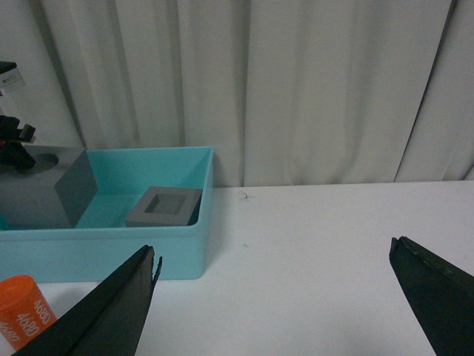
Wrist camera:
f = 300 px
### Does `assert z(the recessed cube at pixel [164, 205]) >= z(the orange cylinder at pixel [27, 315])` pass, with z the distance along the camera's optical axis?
Yes.

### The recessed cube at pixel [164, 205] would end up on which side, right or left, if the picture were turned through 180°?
Right.

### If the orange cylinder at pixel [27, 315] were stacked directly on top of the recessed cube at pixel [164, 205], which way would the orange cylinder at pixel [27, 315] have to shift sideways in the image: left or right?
Right.

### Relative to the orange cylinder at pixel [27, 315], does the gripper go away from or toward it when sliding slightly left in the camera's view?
Toward.

